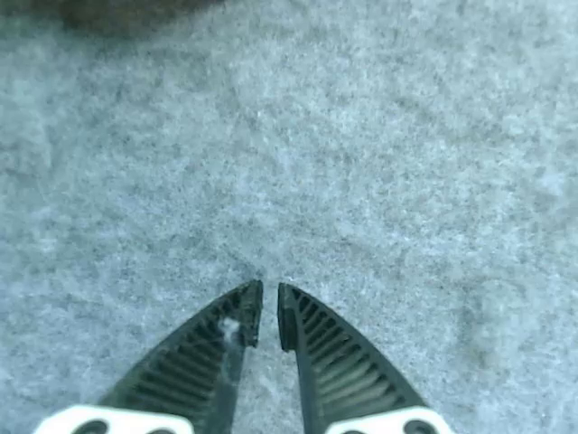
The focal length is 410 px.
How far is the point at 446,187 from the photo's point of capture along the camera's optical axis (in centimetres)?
14.1

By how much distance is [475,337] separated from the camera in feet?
0.443

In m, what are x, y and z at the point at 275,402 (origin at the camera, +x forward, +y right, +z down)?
(0.128, -0.007, 0.058)

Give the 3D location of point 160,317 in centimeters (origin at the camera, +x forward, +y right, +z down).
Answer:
(12.9, -4.4, 3.2)

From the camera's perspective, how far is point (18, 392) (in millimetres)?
124

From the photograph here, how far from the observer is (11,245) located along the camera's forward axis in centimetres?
12.9

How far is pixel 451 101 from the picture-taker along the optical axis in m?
0.145

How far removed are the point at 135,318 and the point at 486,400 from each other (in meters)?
0.116

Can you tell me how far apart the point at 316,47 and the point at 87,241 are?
0.101 m

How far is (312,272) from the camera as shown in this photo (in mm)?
134

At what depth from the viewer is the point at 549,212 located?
0.142 m

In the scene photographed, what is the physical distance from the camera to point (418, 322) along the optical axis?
0.134 m

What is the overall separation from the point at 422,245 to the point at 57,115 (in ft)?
0.423

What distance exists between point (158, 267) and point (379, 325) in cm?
7.4

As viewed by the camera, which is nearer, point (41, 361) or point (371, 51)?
point (41, 361)

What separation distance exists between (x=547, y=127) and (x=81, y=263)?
16.5 cm

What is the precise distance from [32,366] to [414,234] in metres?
0.128

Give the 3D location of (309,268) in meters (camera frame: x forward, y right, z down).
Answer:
(0.134, 0.003, 0.017)

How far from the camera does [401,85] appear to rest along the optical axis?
0.145 metres
